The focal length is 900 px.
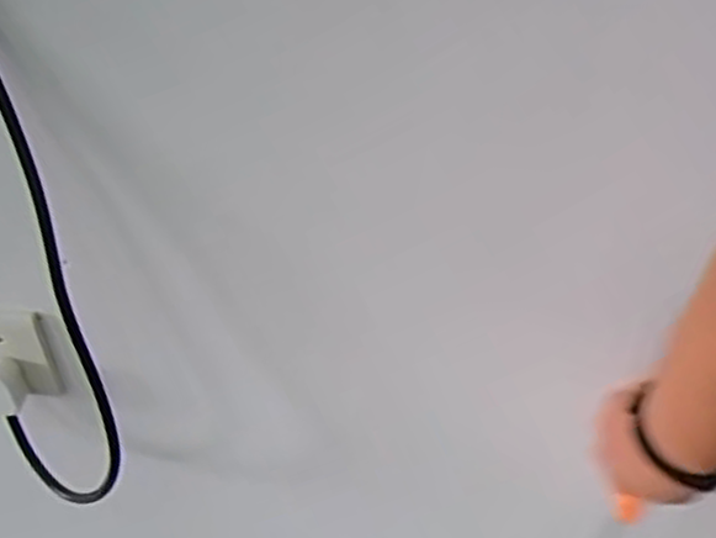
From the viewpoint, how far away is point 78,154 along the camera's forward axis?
0.60 m

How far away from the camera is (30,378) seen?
0.72 metres

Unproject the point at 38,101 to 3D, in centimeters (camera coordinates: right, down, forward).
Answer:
(-20.3, -10.6, 57.6)

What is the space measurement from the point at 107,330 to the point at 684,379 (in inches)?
16.61

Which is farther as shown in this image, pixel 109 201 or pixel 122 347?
pixel 122 347

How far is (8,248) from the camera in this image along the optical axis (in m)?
0.65

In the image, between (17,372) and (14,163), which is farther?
(17,372)

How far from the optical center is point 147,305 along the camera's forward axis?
0.69 meters

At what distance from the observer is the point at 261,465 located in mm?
772

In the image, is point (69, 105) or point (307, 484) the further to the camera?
point (307, 484)

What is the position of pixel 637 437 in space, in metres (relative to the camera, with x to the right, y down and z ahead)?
(0.174, 0.105, 0.561)

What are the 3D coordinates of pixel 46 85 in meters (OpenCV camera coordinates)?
(-0.195, -0.115, 0.566)

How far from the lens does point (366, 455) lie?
0.76 m

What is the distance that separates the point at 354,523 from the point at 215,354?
0.20m

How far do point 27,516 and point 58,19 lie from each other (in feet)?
1.90

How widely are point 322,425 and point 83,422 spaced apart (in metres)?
0.20

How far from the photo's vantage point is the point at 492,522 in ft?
2.55

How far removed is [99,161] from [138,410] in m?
0.23

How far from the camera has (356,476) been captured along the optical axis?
771 millimetres

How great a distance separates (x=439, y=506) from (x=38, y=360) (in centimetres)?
35.4

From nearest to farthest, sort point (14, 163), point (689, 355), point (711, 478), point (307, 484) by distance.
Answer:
point (689, 355)
point (711, 478)
point (14, 163)
point (307, 484)

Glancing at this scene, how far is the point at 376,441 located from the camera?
760 mm

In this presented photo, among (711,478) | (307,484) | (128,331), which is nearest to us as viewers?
(711,478)
